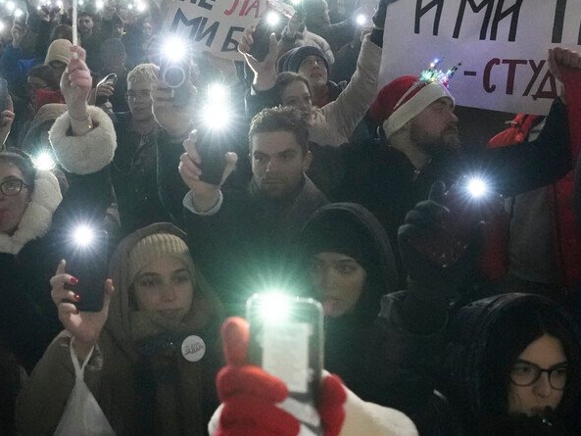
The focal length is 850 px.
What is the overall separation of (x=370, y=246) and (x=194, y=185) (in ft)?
4.09

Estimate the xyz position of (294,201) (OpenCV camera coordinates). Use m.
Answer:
(0.01, -0.08, 4.47)

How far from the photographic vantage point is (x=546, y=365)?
108 inches

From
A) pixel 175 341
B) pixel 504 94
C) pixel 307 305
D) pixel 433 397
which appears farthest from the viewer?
pixel 504 94

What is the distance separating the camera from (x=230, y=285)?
4110 millimetres

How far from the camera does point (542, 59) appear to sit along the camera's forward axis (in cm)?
481

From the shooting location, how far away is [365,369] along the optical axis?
3282mm

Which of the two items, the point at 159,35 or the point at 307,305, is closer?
the point at 307,305

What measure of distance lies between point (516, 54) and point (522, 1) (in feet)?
0.93

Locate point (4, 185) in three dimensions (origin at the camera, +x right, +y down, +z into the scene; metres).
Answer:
(-1.44, -0.17, 4.14)

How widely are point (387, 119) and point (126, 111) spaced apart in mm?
3274

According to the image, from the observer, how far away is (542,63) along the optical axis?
4808 millimetres

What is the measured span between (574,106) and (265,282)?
168 centimetres

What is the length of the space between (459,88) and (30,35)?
28.6 feet

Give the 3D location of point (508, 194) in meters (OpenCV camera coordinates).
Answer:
(1.00, -0.11, 4.32)

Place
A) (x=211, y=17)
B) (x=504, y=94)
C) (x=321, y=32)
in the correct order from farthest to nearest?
(x=321, y=32), (x=211, y=17), (x=504, y=94)

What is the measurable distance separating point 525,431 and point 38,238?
8.43 ft

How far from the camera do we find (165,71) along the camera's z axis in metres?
6.20

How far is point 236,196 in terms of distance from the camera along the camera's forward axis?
4.58m

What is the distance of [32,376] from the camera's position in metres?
2.99

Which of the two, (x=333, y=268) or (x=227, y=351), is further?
(x=333, y=268)

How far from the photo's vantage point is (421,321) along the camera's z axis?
3.27 meters

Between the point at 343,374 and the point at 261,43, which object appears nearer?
the point at 343,374
